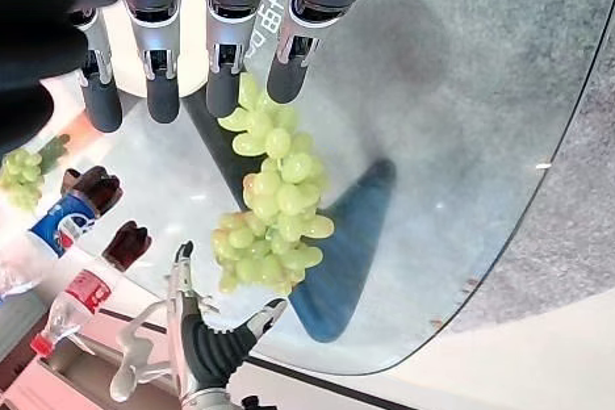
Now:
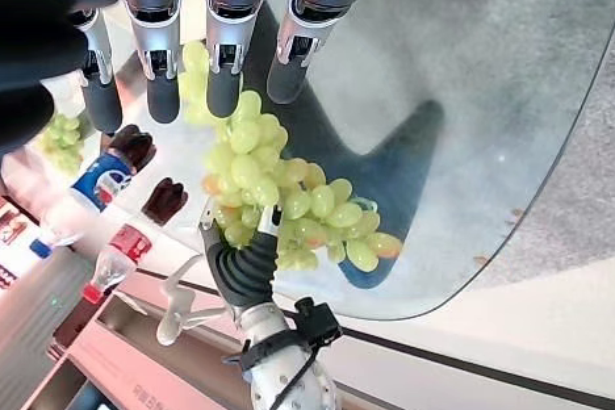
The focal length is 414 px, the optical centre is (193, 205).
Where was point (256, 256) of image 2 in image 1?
moved
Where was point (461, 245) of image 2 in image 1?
[411, 296]
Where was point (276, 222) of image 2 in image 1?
moved
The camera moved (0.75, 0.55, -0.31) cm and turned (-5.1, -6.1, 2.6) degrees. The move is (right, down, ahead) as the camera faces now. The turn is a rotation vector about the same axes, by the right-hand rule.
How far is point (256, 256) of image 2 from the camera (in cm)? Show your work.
Same point in image 1: it moved, so can't triangulate
Depth ≈ 36.0 cm
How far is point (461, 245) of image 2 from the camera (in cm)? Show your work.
Same point in image 1: (411, 296)
Lens distortion: small
Without the rotation = (411, 296) rotated by (5.1, 6.1, -2.6) degrees = (470, 251)
Shift in x = 470 − 461 = 9 px, too small to triangulate
Depth ≈ 42.1 cm
